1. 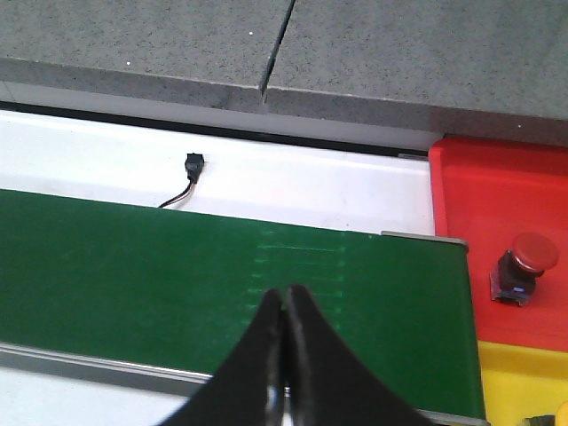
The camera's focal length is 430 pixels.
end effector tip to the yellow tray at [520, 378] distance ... 0.348 m
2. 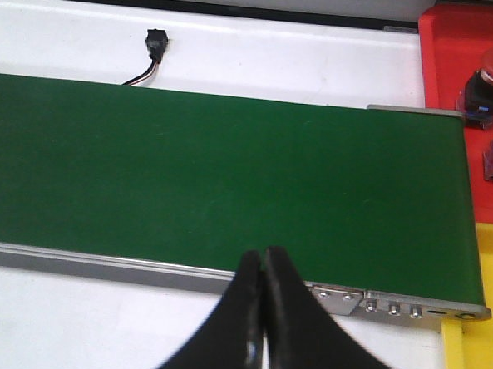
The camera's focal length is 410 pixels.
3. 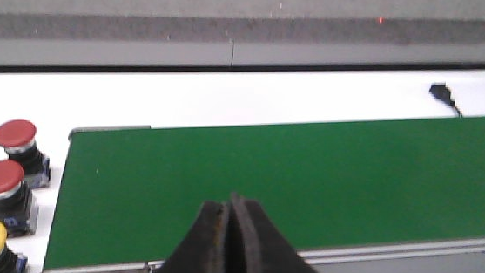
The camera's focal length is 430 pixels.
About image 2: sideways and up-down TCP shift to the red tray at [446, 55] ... 0.203 m right, then 0.031 m up
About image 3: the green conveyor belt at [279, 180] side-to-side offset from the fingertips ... 0.052 m right
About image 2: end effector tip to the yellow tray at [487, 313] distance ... 0.206 m
